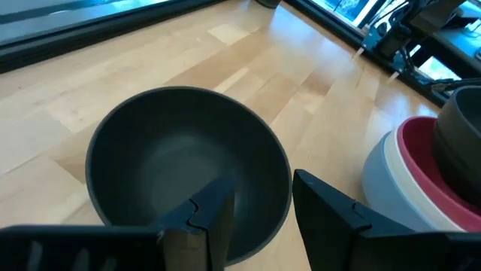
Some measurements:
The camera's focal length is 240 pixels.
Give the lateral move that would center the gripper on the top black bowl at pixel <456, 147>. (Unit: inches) Right: 7.1 inches
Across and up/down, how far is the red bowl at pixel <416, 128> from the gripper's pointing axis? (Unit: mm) Right: 207 millimeters, down: 36 millimeters
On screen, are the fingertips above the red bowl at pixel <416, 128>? No
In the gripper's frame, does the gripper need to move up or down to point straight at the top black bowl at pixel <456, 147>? Down
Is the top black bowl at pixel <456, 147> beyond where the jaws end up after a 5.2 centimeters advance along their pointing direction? Yes
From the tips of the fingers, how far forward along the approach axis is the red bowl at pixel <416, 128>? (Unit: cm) 19.2 centimeters
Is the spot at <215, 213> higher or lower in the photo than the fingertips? Lower
